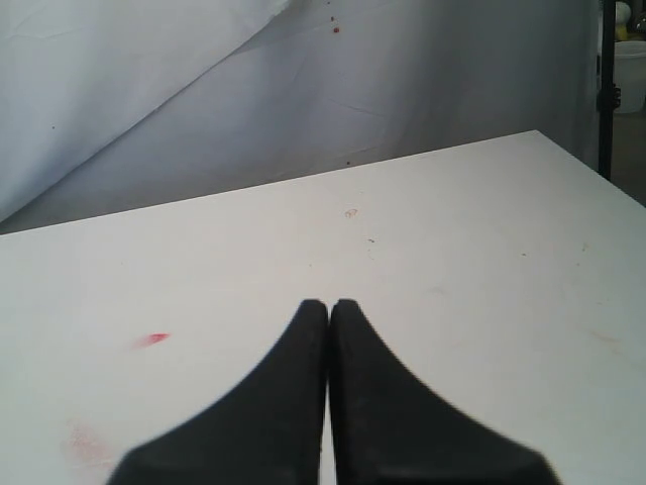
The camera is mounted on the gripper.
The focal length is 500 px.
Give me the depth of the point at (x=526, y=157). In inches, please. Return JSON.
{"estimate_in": 24.9}
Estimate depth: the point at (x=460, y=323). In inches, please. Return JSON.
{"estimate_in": 15.7}
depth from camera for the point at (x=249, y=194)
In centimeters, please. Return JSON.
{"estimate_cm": 68.6}
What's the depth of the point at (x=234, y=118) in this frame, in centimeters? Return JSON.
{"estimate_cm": 91.5}
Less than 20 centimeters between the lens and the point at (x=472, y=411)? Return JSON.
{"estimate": false}
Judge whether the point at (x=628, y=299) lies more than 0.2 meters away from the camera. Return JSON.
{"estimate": true}
